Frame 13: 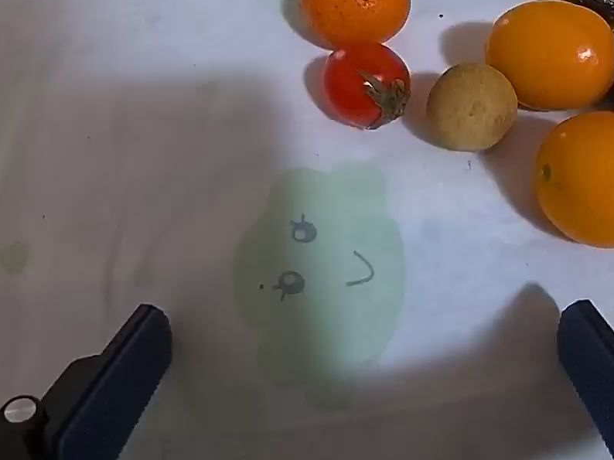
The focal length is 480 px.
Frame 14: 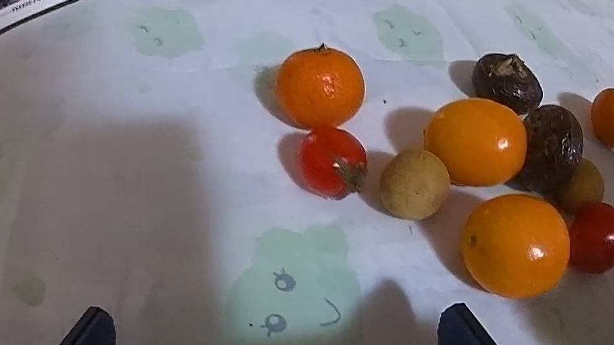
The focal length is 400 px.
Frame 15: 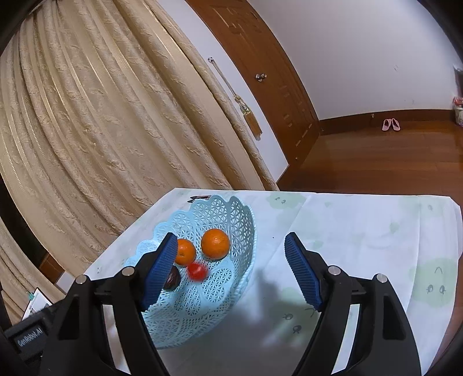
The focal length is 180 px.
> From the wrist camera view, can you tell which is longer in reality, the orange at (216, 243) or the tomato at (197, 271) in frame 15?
the orange
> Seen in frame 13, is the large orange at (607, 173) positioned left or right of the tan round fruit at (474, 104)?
right
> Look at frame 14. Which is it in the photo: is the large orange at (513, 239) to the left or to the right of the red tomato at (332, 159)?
right
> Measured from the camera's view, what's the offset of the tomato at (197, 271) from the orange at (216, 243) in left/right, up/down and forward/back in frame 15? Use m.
left: 0.023 metres, down: 0.035 metres, back: 0.007 metres
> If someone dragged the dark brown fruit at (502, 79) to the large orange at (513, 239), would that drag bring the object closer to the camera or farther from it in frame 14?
closer
